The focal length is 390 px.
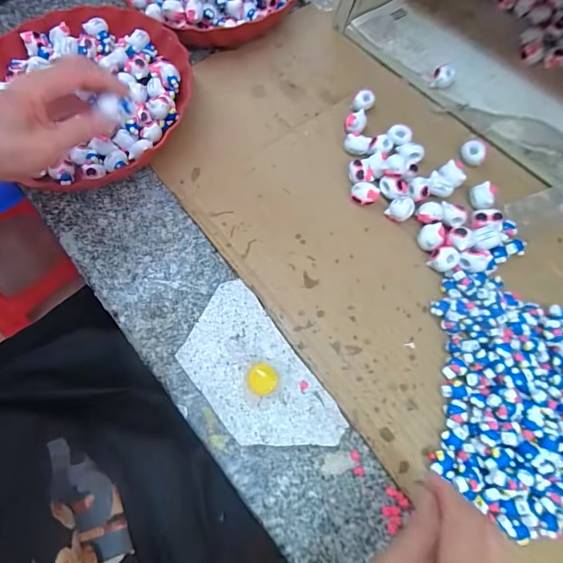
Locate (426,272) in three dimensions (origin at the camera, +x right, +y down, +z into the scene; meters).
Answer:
(0.136, -0.011, 0.402)

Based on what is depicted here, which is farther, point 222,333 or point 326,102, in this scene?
point 326,102

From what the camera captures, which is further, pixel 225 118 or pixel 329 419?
pixel 225 118

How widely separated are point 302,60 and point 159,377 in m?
0.404

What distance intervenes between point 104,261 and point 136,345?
3.57 inches

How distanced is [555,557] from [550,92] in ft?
1.512

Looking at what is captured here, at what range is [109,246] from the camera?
14.74 inches

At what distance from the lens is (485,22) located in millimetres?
504

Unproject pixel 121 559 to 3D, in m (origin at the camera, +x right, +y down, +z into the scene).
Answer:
(-0.128, 0.217, 0.319)

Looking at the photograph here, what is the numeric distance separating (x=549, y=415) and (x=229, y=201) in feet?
1.054

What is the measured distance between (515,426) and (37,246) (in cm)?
128.5

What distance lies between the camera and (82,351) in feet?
1.440

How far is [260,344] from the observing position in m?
0.360

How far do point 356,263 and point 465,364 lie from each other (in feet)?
0.401

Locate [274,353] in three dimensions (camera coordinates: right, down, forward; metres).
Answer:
(-0.009, 0.062, 0.360)

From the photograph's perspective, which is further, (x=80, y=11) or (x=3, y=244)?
(x=3, y=244)

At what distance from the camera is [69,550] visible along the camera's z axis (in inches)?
9.84

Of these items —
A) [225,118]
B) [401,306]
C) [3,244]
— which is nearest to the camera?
[401,306]

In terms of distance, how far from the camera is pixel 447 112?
18.05 inches

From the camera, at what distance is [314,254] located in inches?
15.39

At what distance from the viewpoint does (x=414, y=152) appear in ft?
1.381

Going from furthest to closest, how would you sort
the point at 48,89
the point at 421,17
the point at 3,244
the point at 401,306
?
the point at 3,244 > the point at 421,17 > the point at 401,306 > the point at 48,89

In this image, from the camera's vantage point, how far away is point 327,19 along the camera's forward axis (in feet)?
1.623
